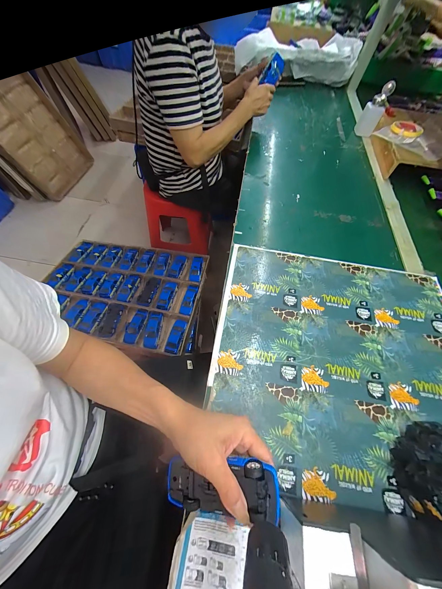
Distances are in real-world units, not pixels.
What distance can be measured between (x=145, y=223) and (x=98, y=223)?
36.4cm

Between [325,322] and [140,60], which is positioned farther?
[140,60]

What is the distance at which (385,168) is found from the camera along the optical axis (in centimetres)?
61.7

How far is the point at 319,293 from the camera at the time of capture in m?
0.430

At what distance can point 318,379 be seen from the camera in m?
0.350

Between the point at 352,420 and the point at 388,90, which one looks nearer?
the point at 352,420

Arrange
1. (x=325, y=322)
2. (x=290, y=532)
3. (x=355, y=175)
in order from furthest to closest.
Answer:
(x=355, y=175)
(x=325, y=322)
(x=290, y=532)

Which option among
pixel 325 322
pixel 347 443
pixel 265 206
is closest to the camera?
pixel 347 443

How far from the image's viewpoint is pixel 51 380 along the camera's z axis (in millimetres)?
350

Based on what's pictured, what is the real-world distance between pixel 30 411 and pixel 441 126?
1170 millimetres

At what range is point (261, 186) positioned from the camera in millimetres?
605

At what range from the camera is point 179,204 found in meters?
0.941

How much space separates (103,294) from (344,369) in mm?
847

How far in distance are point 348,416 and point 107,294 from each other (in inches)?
33.82

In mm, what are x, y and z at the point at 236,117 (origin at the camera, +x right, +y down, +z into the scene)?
(42, -490, 577)

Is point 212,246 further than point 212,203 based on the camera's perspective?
Yes

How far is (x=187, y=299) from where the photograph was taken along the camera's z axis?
83.3cm

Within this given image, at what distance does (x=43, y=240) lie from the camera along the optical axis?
1.582m

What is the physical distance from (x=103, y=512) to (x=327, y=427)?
437 millimetres

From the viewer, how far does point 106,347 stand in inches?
14.65

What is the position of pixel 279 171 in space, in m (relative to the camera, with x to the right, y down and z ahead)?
(0.187, -0.392, 0.662)

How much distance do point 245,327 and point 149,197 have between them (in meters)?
0.866

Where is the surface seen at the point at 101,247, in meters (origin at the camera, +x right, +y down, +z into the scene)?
(-0.578, -0.230, 1.010)
